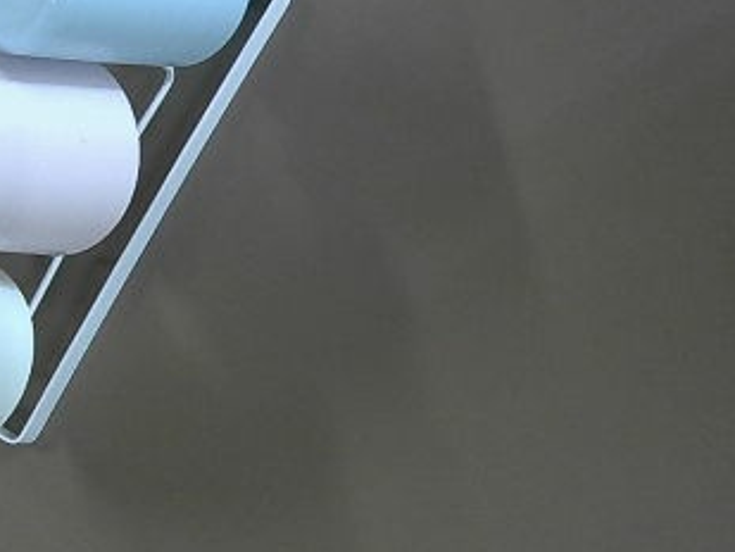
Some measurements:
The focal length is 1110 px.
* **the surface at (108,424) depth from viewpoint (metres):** 0.47
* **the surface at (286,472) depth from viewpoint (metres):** 0.45
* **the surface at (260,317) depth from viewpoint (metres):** 0.47
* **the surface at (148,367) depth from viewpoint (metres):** 0.47
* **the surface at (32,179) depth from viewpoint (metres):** 0.35
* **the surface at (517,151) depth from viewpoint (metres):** 0.46
